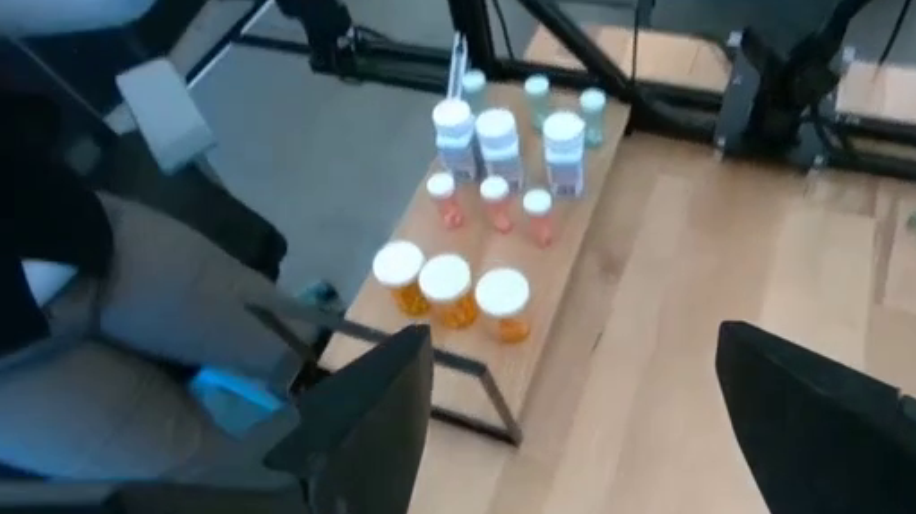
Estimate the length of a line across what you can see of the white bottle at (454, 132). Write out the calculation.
Physical size ≈ 8.4 cm
Edges: (451, 98), (459, 178)
Size in the image = √((459 − 451)² + (178 − 98)²) = 80 px
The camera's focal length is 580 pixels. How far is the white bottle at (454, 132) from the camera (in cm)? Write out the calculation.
Distance from the camera = focal length × physical size ÷ size in the image = 580 × 8.4 ÷ 80 = 60.9 cm
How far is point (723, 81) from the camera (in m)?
0.76
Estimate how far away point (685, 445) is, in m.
0.51
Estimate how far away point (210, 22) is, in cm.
263.1
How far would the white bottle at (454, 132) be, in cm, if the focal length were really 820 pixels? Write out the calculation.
Distance from the camera = focal length × physical size ÷ size in the image = 820 × 8.4 ÷ 80 = 86.1 cm
